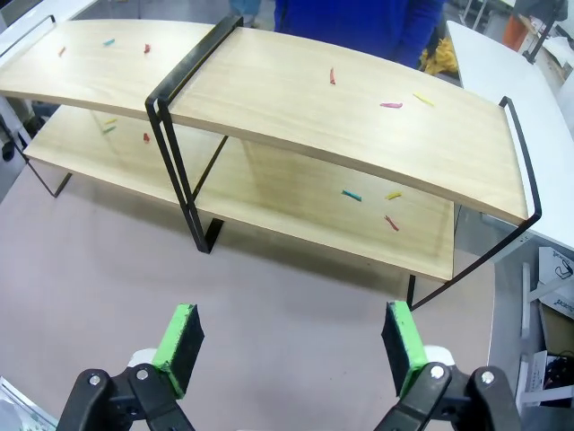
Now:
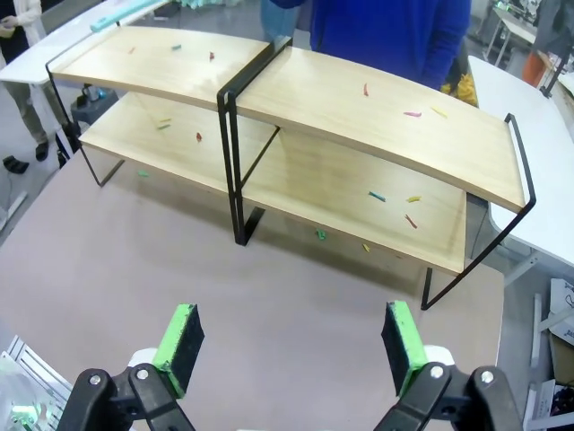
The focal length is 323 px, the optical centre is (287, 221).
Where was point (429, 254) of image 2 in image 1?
[413, 261]
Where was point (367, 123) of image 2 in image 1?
[333, 123]
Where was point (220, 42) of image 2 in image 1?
[157, 30]
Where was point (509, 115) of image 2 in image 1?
[505, 98]
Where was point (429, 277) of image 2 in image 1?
[413, 278]
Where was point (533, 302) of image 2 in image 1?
[521, 271]
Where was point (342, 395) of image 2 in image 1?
[325, 410]
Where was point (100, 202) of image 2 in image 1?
[55, 215]
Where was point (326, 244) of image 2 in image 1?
[298, 244]
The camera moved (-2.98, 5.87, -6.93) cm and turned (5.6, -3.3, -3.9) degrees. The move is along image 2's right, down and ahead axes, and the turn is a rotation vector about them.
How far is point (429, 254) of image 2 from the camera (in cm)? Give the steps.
Match in image 1: (413, 261)
Lens distortion: too large to triangulate
Depth by eye ~ 48.9 cm
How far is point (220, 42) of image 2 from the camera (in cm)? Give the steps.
Match in image 1: (157, 30)
Lens distortion: too large to triangulate
Depth by eye ~ 48.8 cm
